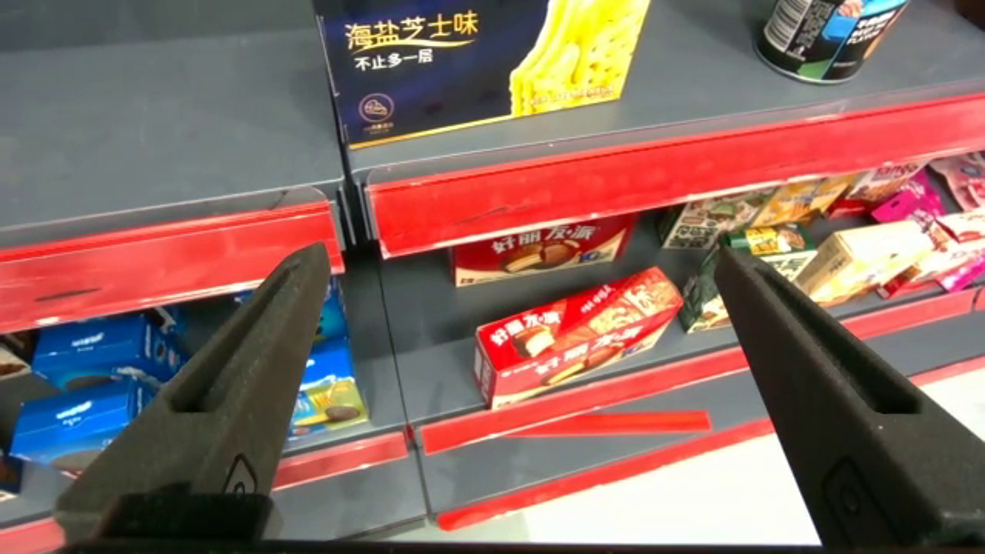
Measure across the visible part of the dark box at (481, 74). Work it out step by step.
True size ≈ 16.3 cm
Endpoints: (333, 74), (627, 74)
Size in the image = 627 - 333 = 294 px
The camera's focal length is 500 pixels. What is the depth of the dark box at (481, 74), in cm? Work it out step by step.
Depth = focal length × true size / size in the image = 500 × 16.3 / 294 = 27.7 cm
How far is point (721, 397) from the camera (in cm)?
88.8
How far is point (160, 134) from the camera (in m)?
0.28
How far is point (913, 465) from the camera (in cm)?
6.6
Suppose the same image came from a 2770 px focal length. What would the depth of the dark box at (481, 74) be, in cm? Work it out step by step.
Depth = focal length × true size / size in the image = 2770 × 16.3 / 294 = 153.6 cm
